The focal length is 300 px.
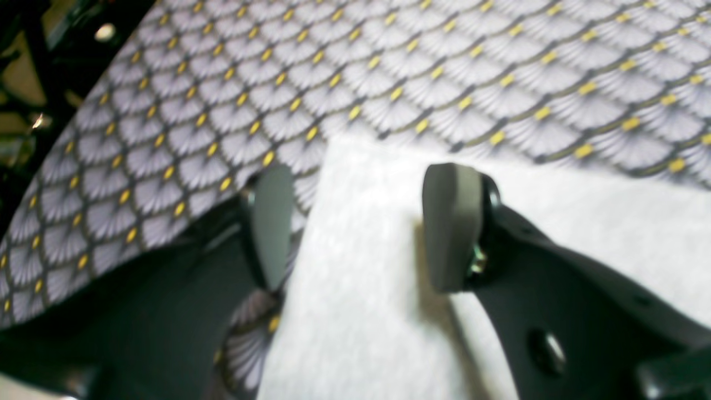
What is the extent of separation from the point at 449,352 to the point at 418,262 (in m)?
0.038

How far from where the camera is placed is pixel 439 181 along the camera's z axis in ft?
0.319

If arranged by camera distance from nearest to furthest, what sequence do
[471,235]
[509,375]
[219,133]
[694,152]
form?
[471,235] → [509,375] → [694,152] → [219,133]

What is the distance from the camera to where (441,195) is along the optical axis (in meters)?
0.093

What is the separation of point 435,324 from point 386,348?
23mm

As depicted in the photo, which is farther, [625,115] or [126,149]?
[126,149]

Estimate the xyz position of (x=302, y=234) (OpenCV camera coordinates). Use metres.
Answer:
(-0.029, 0.016, 0.150)

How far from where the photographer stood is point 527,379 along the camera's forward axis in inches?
2.86

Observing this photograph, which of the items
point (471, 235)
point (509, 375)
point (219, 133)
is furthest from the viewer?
point (219, 133)

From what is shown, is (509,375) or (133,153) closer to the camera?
(509,375)

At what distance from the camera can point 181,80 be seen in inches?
8.22

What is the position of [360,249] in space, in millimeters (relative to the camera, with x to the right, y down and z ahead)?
(0, 22, 142)

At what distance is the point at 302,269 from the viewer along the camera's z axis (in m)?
0.143

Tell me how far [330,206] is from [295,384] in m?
0.080

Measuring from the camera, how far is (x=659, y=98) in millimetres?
146

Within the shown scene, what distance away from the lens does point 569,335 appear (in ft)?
0.199

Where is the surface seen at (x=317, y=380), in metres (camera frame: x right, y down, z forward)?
(-0.018, 0.073, 0.123)

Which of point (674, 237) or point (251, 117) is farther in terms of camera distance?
point (251, 117)

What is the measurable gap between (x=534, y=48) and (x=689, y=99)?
0.251 feet

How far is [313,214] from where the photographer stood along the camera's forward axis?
0.153 metres

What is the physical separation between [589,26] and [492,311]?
0.183m

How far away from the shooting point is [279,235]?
100 millimetres

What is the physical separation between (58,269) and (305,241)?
5.66 inches
